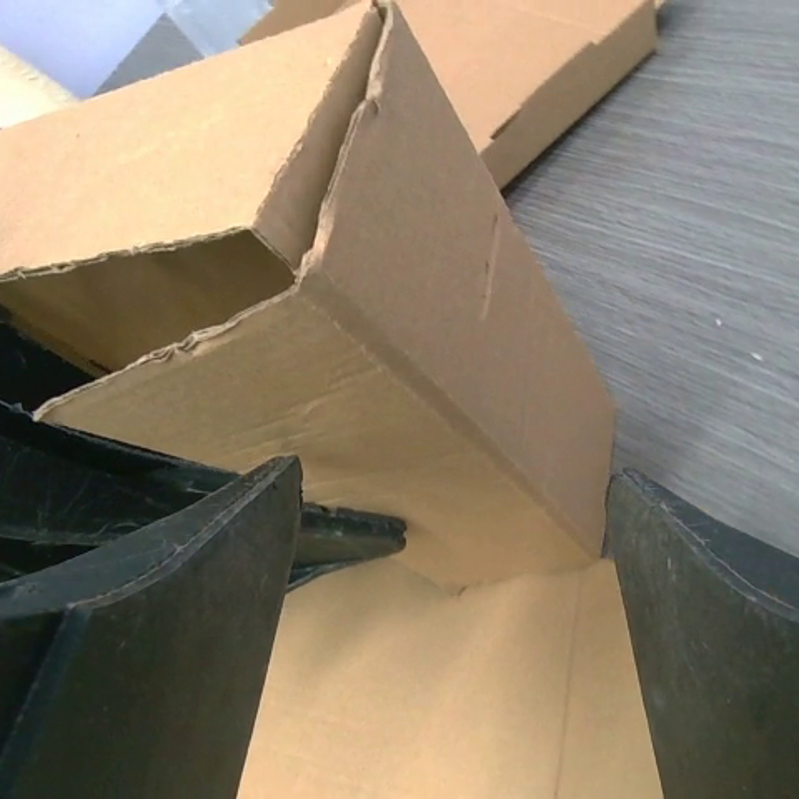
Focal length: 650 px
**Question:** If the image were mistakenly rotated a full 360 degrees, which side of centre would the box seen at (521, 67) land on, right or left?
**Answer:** Right.

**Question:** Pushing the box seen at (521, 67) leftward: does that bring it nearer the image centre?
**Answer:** Yes.

